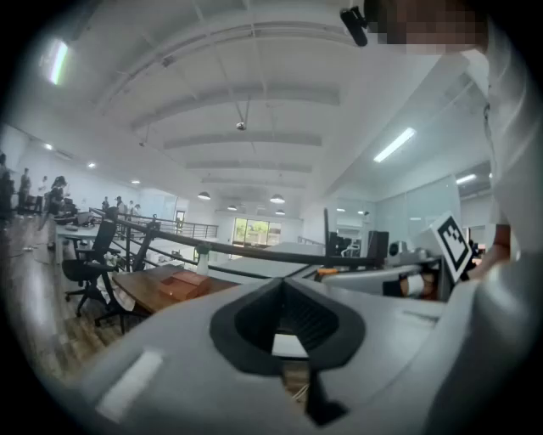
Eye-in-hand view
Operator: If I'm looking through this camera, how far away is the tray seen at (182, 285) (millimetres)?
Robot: 660
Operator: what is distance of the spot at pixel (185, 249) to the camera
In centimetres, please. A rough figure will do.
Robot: 593
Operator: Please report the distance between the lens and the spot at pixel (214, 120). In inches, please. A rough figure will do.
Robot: 103
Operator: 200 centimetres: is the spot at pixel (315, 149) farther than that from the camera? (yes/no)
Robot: yes
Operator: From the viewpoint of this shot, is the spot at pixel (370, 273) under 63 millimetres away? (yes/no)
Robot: no
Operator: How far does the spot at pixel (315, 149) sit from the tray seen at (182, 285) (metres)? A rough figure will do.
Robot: 4.15
